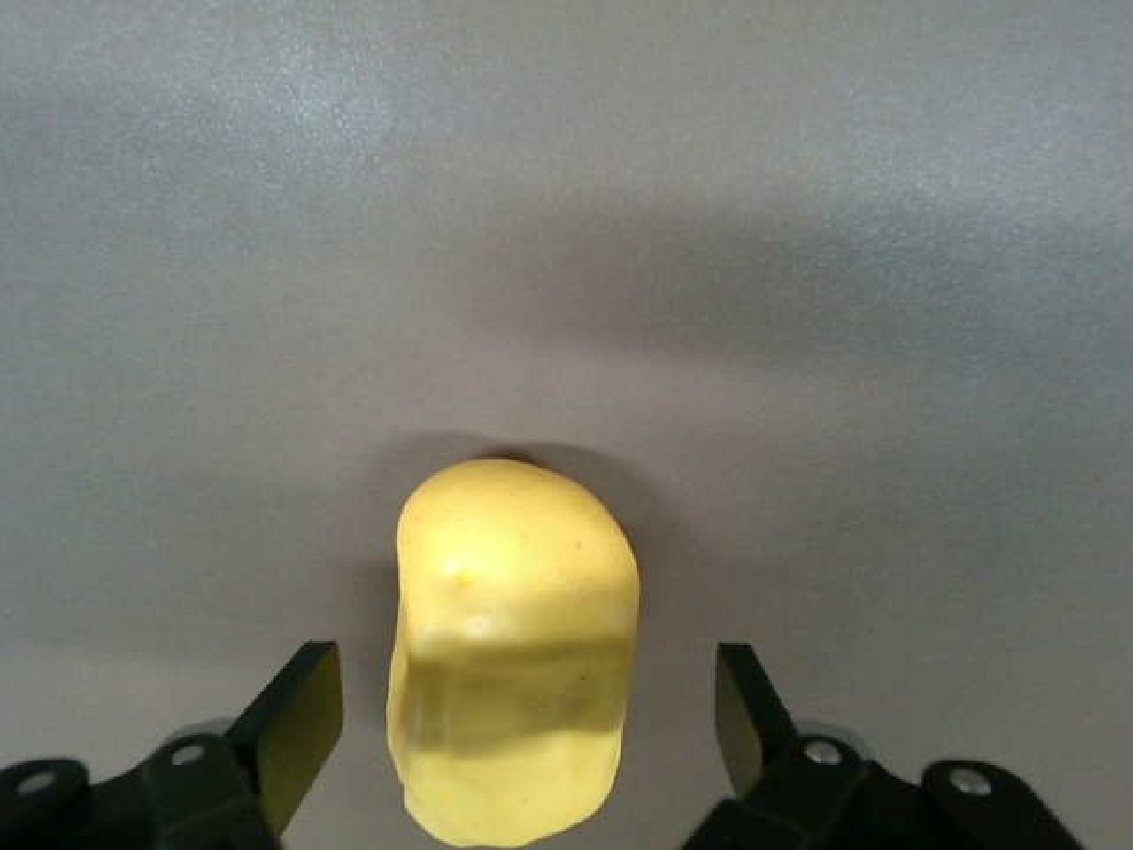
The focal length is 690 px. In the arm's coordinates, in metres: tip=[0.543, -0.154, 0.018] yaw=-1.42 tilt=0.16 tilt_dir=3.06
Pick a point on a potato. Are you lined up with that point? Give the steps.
Potato: at (512, 647)
Going straight down, the gripper lands at: (528, 691)
Offset right in the image: about 0.000 m
Offset up in the image: about 0.027 m
Image right, in the arm's axes = (cos(yaw), sin(yaw)) = (cos(-1.42), sin(-1.42)) = (0.150, -0.989)
Image up, in the arm's axes = (-sin(yaw), cos(yaw)) = (0.989, 0.150)
Move = offset right * image right + offset up * image up = 0.000 * (0.150, -0.989) + 0.027 * (0.989, 0.150) = (0.027, 0.004) m
Target = tip + move = (0.543, -0.154) + (0.027, 0.004) = (0.570, -0.150) m
Length of the move = sqrt(0.027^2 + 0.004^2) = 0.027 m
Lined up (within 0.02 m)? 0.027 >= 0.02, so no
